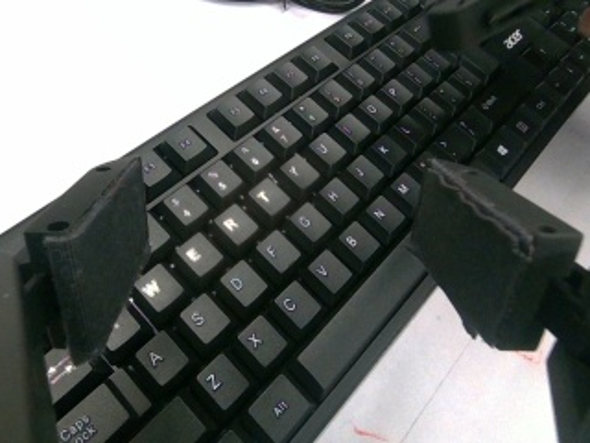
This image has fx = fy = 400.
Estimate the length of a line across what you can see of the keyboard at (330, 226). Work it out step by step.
Real size ≈ 12.6 cm
Endpoints: (189, 115), (422, 298)
Size in pixels = √((422 − 189)² + (298 − 115)²) = 296 px
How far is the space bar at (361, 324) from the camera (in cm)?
14.0
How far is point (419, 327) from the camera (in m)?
0.170
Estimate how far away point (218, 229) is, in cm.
15.4
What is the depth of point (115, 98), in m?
0.200
